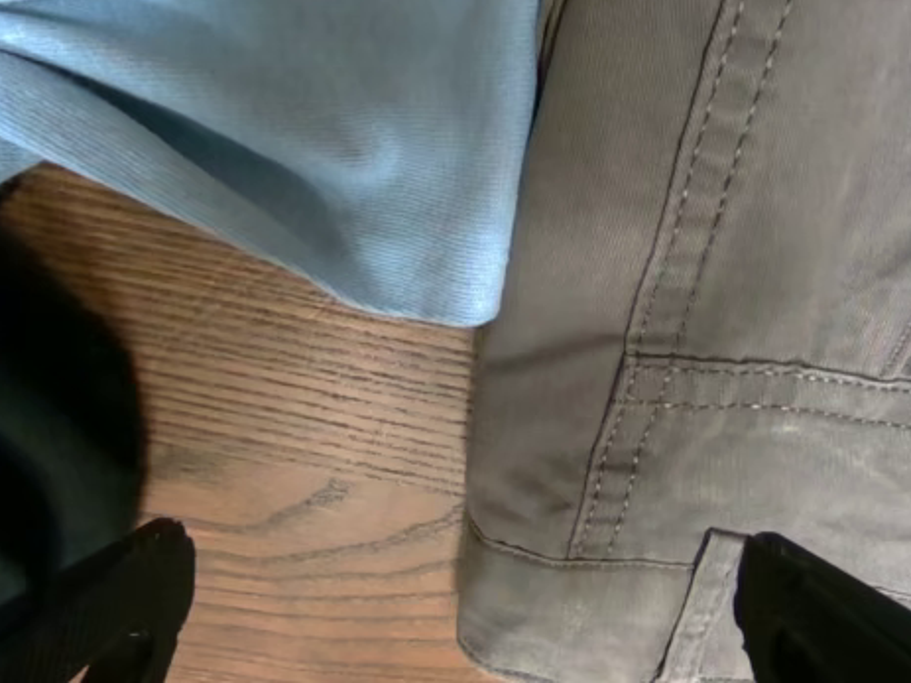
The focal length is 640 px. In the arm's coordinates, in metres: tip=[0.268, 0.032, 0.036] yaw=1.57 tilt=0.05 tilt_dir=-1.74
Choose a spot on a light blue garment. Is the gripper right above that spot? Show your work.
Light blue garment: at (298, 105)
Where the gripper would land: (475, 404)
Gap right in the picture ≈ -0.030 m
Gap up in the picture ≈ 0.059 m
Picture right, in the arm's axes = (cos(yaw), sin(yaw)) = (cos(1.57), sin(1.57)) = (0.001, 1.000)
Picture up, in the arm's axes = (-sin(yaw), cos(yaw)) = (-1.000, 0.001)
Move = gap right × picture right + gap up × picture up = -0.030 × (0.001, 1.000) + 0.059 × (-1.000, 0.001) = (-0.059, -0.030) m
Target = tip + move = (0.268, 0.032) + (-0.059, -0.030) = (0.209, 0.002) m
Length of the move = √((-0.059)² + (-0.030)²) = 0.066 m
Lined up (within 0.02 m)? 0.066 ≥ 0.02, so no
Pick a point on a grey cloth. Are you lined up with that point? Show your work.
Grey cloth: at (788, 359)
Where the gripper would land: (475, 404)
Gap right in the picture ≈ 0.062 m
Gap up in the picture ≈ 0.012 m
Picture right, in the arm's axes = (cos(yaw), sin(yaw)) = (cos(1.57), sin(1.57)) = (0.001, 1.000)
Picture up, in the arm's axes = (-sin(yaw), cos(yaw)) = (-1.000, 0.001)
Move = gap right × picture right + gap up × picture up = 0.062 × (0.001, 1.000) + 0.012 × (-1.000, 0.001) = (-0.012, 0.062) m
Target = tip + move = (0.268, 0.032) + (-0.012, 0.062) = (0.256, 0.094) m
Length of the move = √((-0.012)² + 0.062²) = 0.063 m
Lined up (within 0.02 m)? 0.063 ≥ 0.02, so no
